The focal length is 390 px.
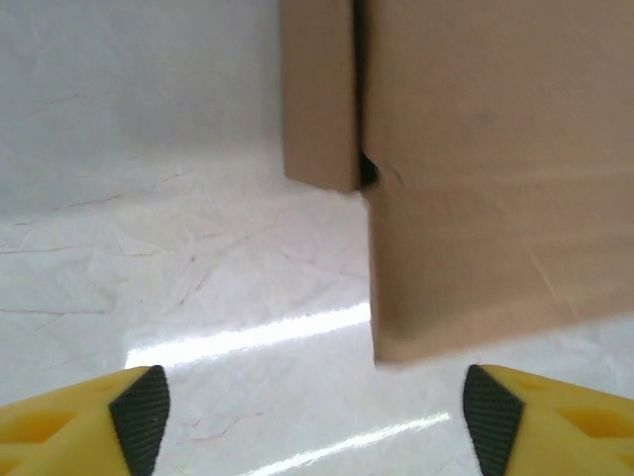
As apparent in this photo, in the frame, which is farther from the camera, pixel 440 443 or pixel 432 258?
pixel 440 443

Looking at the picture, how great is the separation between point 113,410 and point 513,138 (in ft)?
0.368

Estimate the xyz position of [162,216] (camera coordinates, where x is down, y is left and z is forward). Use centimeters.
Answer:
(-0.8, 5.5, 14.4)

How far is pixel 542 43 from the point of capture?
10.2cm

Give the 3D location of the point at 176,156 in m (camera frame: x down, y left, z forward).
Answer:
(-0.030, 0.049, 0.140)

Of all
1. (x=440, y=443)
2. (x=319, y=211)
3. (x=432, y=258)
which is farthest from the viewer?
(x=440, y=443)

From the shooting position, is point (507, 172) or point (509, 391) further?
point (507, 172)

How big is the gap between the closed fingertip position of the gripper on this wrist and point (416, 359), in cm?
3.1

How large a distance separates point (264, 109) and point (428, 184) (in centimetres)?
7.6

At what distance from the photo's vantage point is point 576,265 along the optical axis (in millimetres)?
118

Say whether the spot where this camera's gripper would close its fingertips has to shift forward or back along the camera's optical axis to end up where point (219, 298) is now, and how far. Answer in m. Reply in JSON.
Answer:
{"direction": "forward", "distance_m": 0.066}

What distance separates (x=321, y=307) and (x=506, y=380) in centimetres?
10.3

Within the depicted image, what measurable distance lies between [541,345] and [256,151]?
199 mm

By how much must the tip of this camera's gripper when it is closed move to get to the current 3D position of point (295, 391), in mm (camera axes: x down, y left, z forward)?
(35, 8, 88)

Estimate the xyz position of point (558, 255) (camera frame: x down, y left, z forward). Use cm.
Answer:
(0.5, -7.3, 11.5)

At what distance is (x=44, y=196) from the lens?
130 millimetres

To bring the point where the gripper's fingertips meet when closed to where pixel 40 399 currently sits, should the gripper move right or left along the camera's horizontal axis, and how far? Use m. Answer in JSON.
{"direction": "left", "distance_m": 0.051}

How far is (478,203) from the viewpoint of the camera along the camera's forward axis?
0.337ft

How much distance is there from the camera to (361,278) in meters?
0.177

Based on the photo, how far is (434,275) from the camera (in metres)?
0.102

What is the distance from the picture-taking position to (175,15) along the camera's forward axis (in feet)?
0.425

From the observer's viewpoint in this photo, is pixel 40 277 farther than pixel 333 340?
No

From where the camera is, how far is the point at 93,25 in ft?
0.404

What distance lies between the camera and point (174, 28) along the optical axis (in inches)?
5.13

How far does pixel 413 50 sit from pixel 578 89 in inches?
2.09

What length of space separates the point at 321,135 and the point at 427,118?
3.3 centimetres

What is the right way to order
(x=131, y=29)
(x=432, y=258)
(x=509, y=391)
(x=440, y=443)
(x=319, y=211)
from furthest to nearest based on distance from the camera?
1. (x=440, y=443)
2. (x=319, y=211)
3. (x=131, y=29)
4. (x=432, y=258)
5. (x=509, y=391)
